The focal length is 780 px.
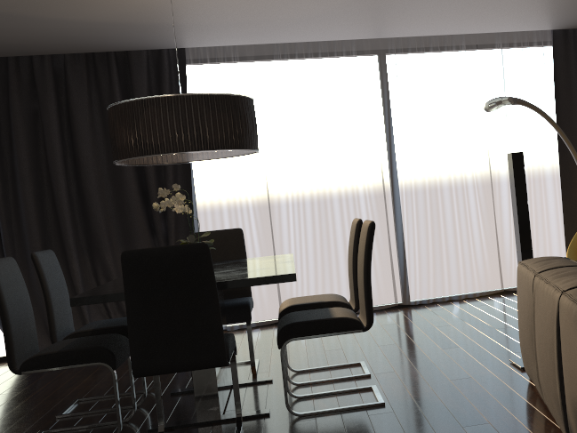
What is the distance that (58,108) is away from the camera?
6.99m

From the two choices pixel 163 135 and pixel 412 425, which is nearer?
pixel 412 425

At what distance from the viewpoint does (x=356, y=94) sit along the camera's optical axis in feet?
24.4

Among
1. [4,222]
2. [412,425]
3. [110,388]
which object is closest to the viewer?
[412,425]

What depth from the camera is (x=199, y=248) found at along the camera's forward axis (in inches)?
137

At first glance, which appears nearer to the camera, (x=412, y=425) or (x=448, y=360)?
(x=412, y=425)

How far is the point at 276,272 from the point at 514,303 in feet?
11.9

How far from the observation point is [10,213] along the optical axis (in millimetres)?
6941

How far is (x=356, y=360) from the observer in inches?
208

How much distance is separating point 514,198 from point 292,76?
3380mm

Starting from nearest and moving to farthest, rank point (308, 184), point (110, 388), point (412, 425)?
point (412, 425) → point (110, 388) → point (308, 184)

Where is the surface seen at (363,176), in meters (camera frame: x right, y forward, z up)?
(0.71, 7.37, 0.38)

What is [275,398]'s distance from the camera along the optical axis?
178 inches

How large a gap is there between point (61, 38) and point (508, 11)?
137 inches

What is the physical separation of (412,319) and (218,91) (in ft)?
8.94

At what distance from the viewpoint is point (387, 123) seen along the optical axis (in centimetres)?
746

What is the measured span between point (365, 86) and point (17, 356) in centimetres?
435

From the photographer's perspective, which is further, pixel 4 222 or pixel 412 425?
pixel 4 222

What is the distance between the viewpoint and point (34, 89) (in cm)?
701

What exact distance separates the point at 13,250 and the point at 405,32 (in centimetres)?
378

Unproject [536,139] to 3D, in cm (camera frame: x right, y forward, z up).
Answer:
(248, 758, 78)

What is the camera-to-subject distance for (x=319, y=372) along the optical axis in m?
5.08

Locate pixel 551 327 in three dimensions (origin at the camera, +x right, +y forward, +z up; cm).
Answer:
(104, 300, -44)
